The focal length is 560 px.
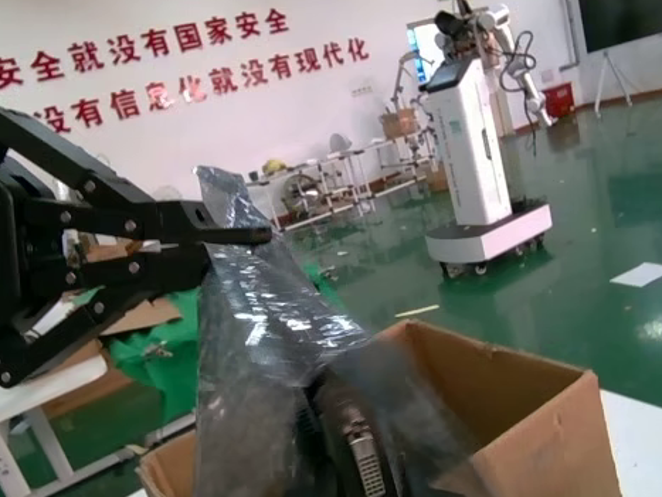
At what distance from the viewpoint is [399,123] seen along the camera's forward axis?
5.69m

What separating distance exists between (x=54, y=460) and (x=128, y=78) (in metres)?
4.14

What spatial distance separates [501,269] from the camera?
10.383ft

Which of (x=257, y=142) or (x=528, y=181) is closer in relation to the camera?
(x=528, y=181)

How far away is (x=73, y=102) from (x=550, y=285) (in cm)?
456.1

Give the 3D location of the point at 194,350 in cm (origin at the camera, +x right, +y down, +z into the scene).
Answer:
(-33.5, 25.2, 136.4)

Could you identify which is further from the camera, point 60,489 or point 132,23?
point 132,23

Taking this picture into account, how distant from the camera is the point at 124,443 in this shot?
246.3 centimetres

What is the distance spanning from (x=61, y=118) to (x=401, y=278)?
12.016ft

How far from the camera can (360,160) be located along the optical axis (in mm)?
5894

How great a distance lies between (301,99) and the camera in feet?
19.74

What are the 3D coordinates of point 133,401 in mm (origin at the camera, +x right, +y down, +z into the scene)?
(-1056, 821, 2946)

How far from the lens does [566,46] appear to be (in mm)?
7312

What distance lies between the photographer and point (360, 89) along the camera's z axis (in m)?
6.32

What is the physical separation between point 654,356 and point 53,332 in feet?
6.95

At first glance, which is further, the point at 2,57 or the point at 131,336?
the point at 2,57

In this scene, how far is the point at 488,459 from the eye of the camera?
1.192 feet

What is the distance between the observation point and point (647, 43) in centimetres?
639.9

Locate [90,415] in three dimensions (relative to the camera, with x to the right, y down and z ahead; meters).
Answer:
(-1.293, 0.898, 2.944)

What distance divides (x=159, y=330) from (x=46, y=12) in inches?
190.68

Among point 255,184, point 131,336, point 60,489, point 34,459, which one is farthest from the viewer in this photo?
point 255,184

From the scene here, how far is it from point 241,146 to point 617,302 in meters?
4.25

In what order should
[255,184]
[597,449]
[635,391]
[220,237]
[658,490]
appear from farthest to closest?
[255,184]
[635,391]
[658,490]
[597,449]
[220,237]
